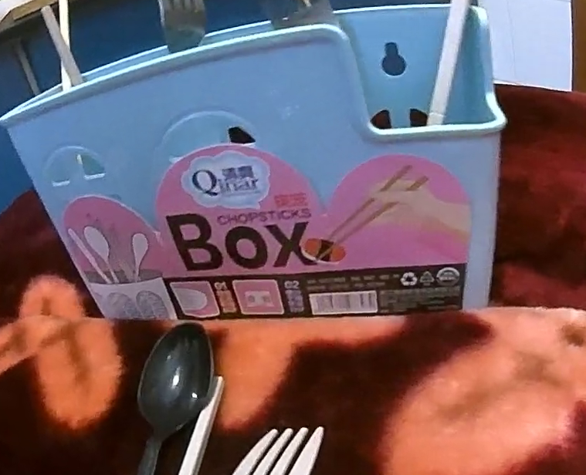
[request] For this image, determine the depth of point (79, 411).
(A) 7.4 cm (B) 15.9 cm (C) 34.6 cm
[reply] B
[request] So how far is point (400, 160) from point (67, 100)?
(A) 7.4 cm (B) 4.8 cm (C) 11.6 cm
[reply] C
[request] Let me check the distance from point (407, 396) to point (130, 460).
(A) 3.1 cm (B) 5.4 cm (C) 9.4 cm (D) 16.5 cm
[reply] C
